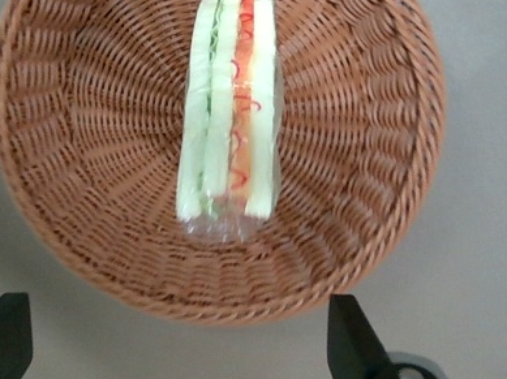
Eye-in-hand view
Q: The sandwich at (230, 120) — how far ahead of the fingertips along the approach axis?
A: 11.8 cm.
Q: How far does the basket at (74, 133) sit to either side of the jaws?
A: My estimate is 9.7 cm left.
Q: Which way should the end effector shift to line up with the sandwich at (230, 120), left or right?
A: Right, no doubt.
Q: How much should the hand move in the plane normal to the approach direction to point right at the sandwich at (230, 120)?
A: The gripper should go 1.8 cm right and 4.4 cm up.
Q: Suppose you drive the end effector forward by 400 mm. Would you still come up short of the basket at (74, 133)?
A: no
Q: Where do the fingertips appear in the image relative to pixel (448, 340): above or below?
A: The fingertips appear above pixel (448, 340) in the image.
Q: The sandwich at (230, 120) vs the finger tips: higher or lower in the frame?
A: The sandwich at (230, 120) is higher in the frame.
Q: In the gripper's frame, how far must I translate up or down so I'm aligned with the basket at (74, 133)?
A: The gripper's vertical error to the basket at (74, 133), expressed in its own frame, is 2.0 cm up.
